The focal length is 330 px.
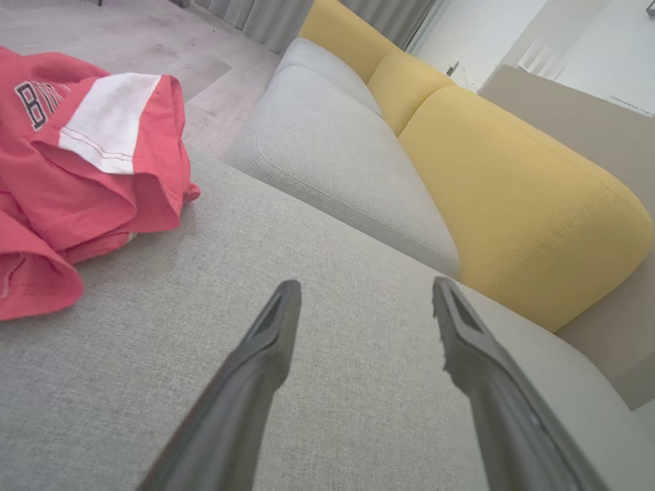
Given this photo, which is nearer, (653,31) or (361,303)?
(361,303)

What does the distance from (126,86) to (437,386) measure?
0.371 m

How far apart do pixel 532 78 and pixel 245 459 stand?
184.8 centimetres

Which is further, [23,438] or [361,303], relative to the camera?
[361,303]

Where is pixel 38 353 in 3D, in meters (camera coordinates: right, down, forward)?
(-0.154, 0.058, 0.185)

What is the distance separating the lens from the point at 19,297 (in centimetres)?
18.3

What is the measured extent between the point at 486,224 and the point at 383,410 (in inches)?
27.64

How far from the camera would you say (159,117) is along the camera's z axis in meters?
0.292

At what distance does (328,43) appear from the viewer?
8.643ft

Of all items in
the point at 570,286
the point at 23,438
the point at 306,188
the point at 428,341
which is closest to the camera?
the point at 23,438

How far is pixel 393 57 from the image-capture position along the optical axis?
2380 mm

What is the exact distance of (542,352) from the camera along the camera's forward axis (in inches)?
19.90

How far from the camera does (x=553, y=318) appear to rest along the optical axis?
0.787 metres

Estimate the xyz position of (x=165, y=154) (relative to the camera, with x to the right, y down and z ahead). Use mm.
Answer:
(-126, -71, 276)

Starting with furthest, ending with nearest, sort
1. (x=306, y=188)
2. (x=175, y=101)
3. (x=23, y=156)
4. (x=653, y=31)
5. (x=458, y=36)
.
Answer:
1. (x=458, y=36)
2. (x=653, y=31)
3. (x=306, y=188)
4. (x=175, y=101)
5. (x=23, y=156)

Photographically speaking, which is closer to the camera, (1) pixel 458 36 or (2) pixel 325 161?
(2) pixel 325 161

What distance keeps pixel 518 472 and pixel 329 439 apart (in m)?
0.201

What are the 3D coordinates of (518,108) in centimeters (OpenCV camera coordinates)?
(86.0, -62.5, 143.4)

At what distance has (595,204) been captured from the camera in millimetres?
633

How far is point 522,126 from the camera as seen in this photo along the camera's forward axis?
3.121ft

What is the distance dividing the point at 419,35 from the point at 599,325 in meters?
3.203

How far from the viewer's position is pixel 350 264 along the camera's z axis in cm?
39.9

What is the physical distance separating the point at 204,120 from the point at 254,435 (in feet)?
4.984
